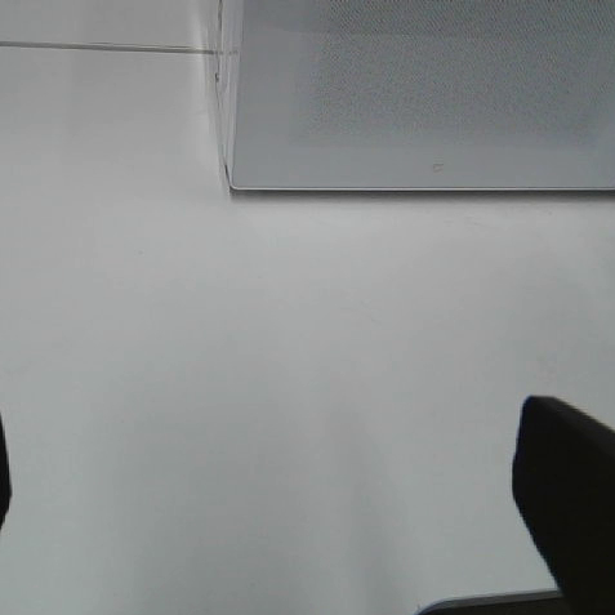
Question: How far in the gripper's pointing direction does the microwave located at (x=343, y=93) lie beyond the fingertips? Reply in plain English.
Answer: Close to 37.9 cm.

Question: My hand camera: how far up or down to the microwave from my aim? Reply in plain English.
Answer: Looks like 3.6 cm up.

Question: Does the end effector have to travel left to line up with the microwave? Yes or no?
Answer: no

